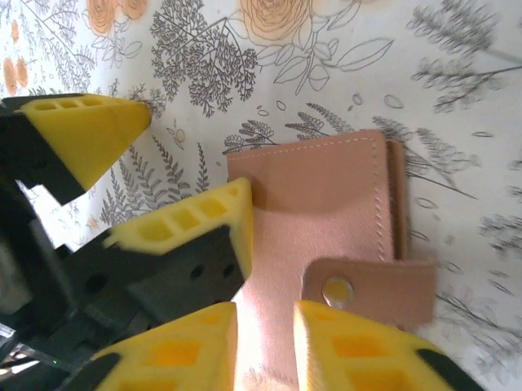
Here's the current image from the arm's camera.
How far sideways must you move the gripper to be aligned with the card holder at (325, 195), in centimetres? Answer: About 2.3 cm right, I think.
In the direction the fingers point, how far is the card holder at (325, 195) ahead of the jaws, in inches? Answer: The card holder at (325, 195) is 1.6 in ahead.
